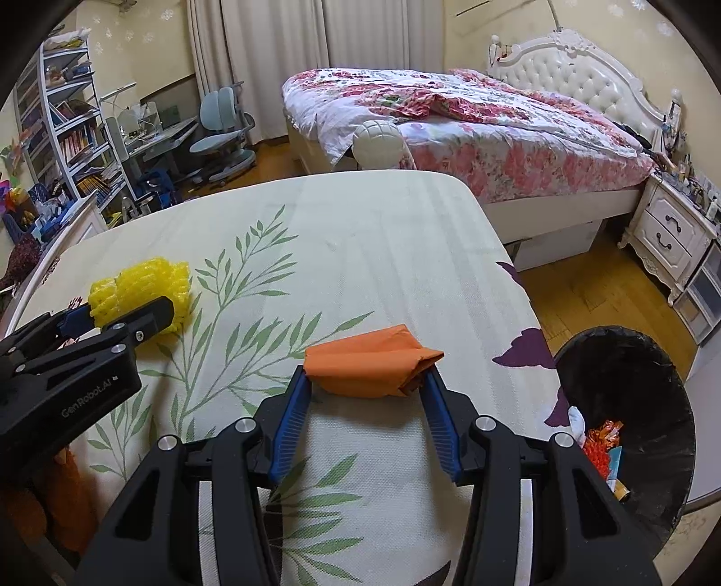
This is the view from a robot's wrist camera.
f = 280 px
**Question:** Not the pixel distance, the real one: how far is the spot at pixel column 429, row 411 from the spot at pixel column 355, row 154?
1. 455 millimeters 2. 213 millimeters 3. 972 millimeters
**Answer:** 1.

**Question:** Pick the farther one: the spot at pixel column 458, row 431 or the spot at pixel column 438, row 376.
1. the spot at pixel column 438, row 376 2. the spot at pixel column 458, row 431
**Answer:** 1.

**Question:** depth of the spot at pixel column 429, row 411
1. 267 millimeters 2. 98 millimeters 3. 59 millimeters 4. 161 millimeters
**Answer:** 2.

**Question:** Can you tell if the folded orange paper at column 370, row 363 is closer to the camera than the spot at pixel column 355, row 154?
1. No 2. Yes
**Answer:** 2.

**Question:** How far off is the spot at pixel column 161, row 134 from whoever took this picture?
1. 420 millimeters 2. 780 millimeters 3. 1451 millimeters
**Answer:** 3.

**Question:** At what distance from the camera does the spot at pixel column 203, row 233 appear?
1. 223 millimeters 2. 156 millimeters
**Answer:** 1.

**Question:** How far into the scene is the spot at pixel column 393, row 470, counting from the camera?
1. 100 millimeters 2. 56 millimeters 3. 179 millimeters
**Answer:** 1.

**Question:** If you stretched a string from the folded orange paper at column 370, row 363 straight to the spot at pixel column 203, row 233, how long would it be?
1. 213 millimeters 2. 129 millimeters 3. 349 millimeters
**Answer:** 1.

